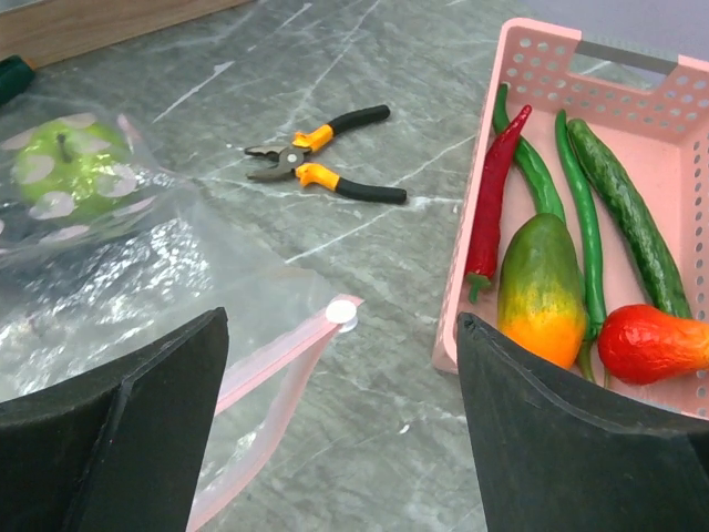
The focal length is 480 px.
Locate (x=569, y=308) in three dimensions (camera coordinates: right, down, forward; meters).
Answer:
(0.143, 0.028, 0.317)

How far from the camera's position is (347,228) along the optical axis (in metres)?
0.402

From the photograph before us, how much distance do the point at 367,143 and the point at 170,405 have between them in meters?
0.363

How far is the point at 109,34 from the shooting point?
46.1 centimetres

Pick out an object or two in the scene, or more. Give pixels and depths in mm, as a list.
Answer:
- orange-green mango [541, 290]: 322 mm
- red pear-shaped fruit [655, 344]: 324 mm
- red chilli [494, 194]: 394 mm

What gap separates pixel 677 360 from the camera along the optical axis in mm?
318

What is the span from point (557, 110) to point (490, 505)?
42.3 centimetres

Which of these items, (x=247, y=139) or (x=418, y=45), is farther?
(x=418, y=45)

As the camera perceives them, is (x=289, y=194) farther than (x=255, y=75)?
No

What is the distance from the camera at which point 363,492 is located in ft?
1.072

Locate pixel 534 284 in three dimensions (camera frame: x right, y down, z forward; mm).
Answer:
(123, 12, 326)

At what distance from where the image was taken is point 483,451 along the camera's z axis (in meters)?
0.116

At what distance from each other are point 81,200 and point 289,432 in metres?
0.206

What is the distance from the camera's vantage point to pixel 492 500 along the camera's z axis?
0.109 metres

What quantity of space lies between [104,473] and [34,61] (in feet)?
1.636

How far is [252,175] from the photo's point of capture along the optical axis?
407 mm

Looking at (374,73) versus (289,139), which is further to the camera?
(374,73)

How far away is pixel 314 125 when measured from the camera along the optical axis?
0.440m
